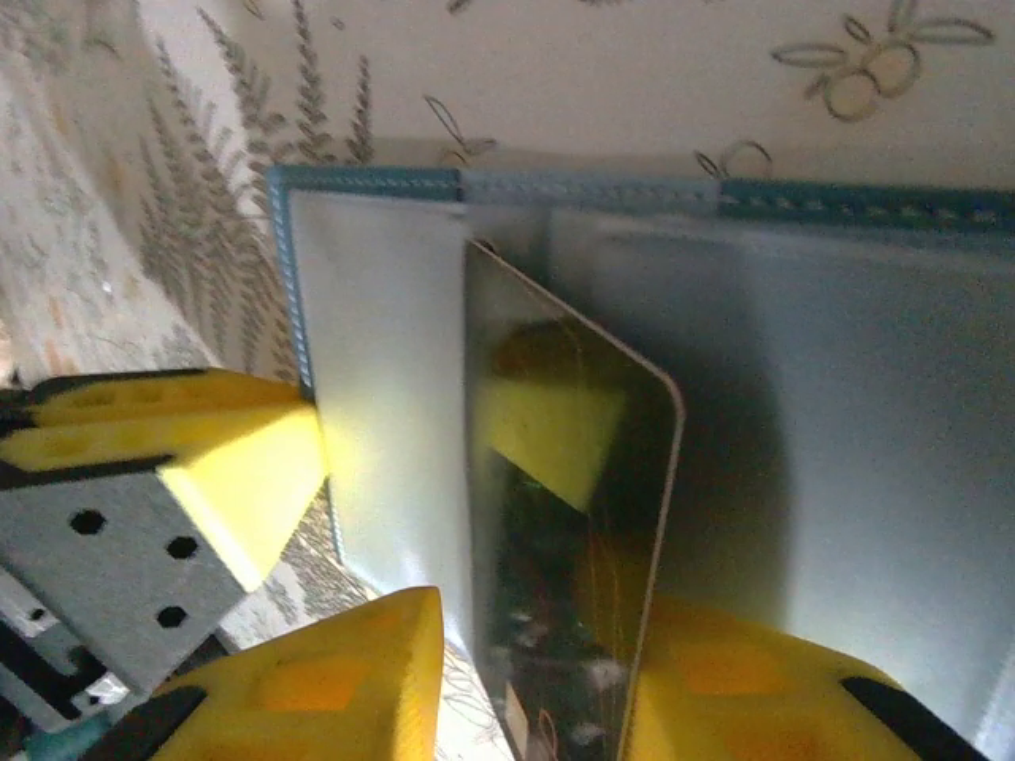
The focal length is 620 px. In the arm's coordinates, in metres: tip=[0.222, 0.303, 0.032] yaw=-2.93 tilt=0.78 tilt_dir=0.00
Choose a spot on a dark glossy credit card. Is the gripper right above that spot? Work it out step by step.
Dark glossy credit card: at (571, 523)
Spot straight below the gripper: (536, 604)
Error right in the image ≈ 0.007 m
Error up in the image ≈ 0.017 m
Image right, in the arm's axes = (cos(yaw), sin(yaw)) = (cos(-2.93), sin(-2.93)) = (-0.978, -0.210)
Image up, in the arm's axes = (-sin(yaw), cos(yaw)) = (0.210, -0.978)
Move = error right × image right + error up × image up = 0.007 × (-0.978, -0.210) + 0.017 × (0.210, -0.978) = (-0.003, -0.018) m
Target = tip + move = (0.222, 0.303) + (-0.003, -0.018) = (0.219, 0.285) m
Distance to move = √((-0.003)² + (-0.018)²) = 0.018 m
Lined up (within 0.02 m)? 0.018 < 0.02, so yes
